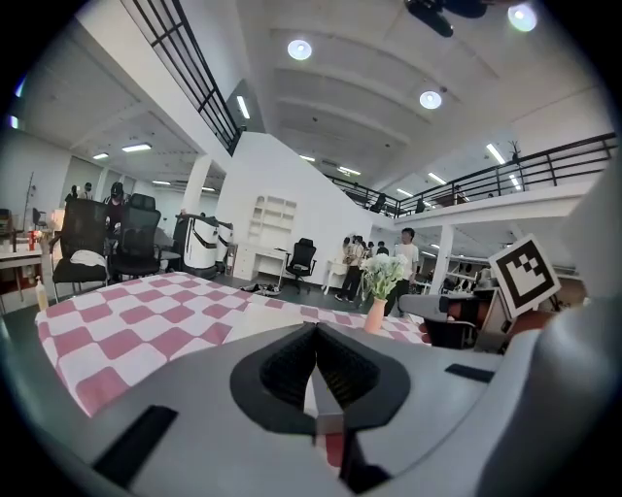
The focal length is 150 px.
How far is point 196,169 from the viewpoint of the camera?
2267 millimetres

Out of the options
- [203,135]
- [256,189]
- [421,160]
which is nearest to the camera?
[203,135]

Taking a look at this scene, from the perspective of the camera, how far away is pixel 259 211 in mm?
3188

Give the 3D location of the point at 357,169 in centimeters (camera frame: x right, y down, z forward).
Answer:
(228.0, -429.4, 702.3)

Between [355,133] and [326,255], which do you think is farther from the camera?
[355,133]

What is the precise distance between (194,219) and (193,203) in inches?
30.56

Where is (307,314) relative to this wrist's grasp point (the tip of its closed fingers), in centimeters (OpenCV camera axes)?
(-3.2, 19.3, 42.4)

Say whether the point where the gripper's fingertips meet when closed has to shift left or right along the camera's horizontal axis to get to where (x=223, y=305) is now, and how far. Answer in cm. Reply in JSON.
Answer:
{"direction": "left", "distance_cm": 30.1}

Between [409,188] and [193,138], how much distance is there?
8.33 m

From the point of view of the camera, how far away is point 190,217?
6.248 ft

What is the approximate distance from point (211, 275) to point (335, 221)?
2.90m

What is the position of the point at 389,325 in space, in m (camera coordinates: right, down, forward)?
(0.331, 0.332, 0.566)

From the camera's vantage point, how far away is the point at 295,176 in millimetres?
3286

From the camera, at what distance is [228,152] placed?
10.233ft

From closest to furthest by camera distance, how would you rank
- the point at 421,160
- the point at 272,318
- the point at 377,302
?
the point at 272,318 → the point at 377,302 → the point at 421,160

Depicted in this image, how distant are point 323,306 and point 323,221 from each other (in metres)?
1.94

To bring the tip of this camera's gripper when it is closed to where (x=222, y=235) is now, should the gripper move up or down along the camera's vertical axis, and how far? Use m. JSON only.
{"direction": "up", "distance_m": 0.360}

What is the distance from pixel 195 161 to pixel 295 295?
339.3 cm

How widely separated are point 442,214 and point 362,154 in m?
4.58

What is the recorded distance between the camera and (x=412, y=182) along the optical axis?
5824 mm

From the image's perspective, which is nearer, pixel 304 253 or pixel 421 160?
pixel 304 253

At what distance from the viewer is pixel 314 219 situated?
3.42m

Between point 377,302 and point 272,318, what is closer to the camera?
point 272,318

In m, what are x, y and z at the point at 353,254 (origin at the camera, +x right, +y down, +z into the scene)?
(0.913, 0.099, 3.344)

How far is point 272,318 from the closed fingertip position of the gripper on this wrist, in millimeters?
253

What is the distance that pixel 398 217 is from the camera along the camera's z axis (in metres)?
4.86

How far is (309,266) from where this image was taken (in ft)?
10.72
